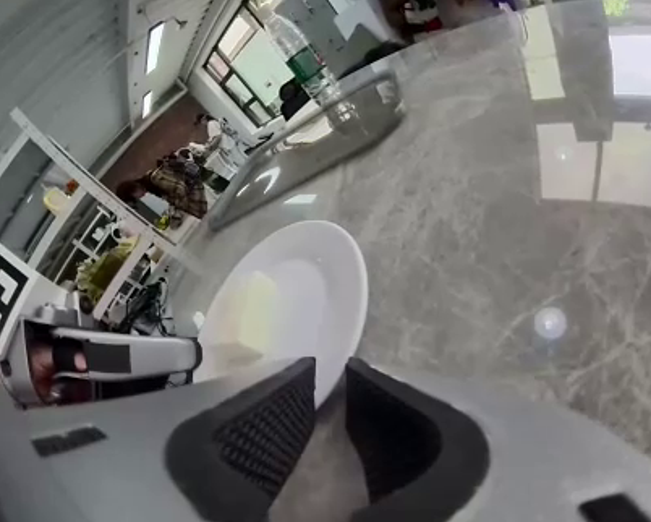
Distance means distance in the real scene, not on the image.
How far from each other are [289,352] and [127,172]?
243.32 inches

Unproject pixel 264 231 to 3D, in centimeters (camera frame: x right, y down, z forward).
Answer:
(-6.7, -3.3, 26.4)

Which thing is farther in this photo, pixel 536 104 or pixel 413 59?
pixel 413 59

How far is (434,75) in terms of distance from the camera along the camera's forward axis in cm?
24.5

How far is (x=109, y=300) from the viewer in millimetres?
1056

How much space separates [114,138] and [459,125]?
6.471 m

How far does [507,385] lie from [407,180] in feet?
0.464

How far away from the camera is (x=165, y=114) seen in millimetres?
4326

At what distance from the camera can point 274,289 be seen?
0.541 feet

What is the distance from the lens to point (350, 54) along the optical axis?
88.63 inches

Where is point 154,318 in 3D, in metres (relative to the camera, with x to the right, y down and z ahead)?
(-1.031, 0.365, 1.305)

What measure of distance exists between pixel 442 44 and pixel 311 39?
10.440 ft

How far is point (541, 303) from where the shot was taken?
78 millimetres

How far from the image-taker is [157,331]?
127.5cm

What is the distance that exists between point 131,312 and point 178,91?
554.3 cm

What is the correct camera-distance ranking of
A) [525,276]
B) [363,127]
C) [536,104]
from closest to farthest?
[525,276] < [536,104] < [363,127]

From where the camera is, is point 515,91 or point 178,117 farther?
point 178,117

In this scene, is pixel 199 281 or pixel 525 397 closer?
pixel 525 397

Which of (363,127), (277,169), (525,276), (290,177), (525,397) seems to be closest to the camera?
(525,397)

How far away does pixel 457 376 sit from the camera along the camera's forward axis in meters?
0.086

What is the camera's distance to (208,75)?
425.7cm

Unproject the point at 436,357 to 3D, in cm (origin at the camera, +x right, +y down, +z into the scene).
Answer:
(4.6, 4.1, 9.5)

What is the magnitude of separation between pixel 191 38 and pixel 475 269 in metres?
5.810
